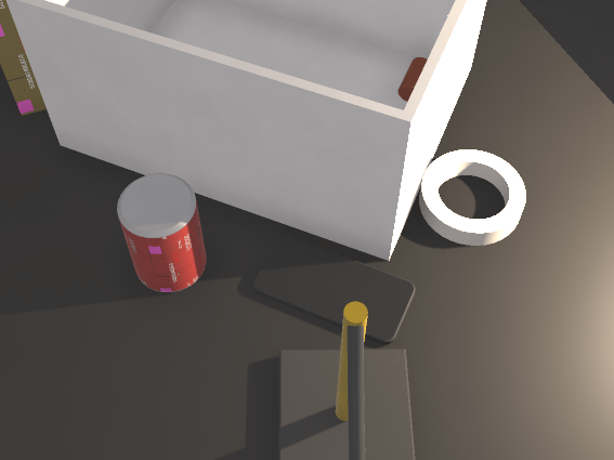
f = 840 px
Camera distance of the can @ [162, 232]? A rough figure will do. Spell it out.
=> seventy-seven centimetres
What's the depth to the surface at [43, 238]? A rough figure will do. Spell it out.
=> eighty-nine centimetres
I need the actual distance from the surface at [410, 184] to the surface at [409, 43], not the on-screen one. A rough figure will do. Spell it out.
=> twenty-six centimetres
